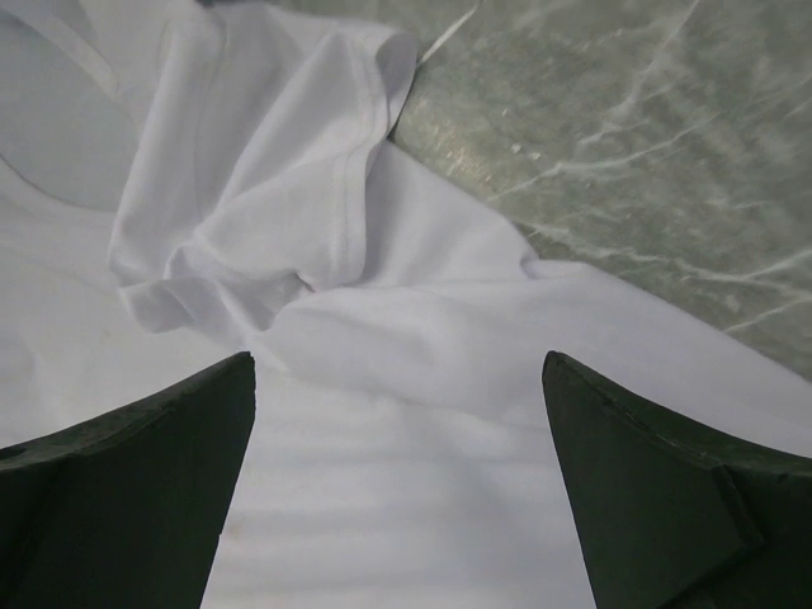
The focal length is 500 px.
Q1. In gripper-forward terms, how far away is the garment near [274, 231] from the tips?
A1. 0.104 m

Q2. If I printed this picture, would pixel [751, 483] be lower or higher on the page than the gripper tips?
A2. lower

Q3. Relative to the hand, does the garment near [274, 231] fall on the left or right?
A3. left

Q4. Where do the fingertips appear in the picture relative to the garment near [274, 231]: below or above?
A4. below

